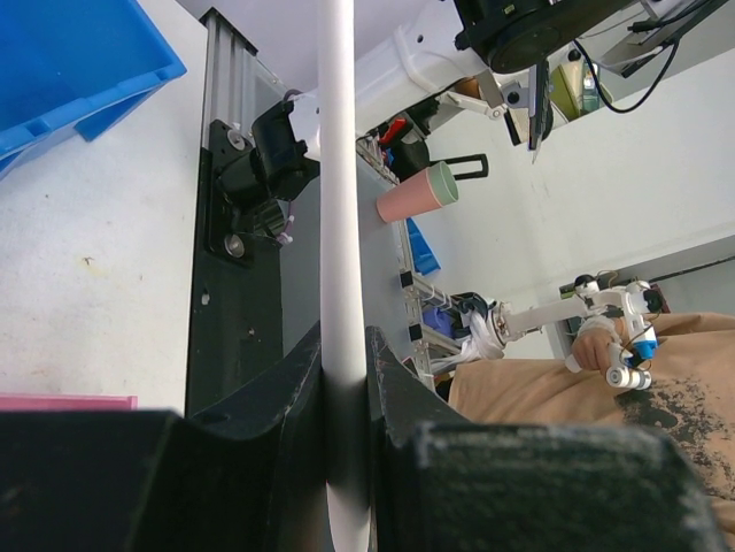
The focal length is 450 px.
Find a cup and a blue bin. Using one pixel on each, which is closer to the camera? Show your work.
Cup: pixel (430, 190), depth ≈ 87.0 cm
Blue bin: pixel (83, 62), depth ≈ 39.7 cm
Compare the depths: 39.7 < 87.0
Closer to the camera: blue bin
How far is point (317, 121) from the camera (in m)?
0.455
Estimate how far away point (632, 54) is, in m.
0.583
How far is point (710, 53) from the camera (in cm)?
191.5
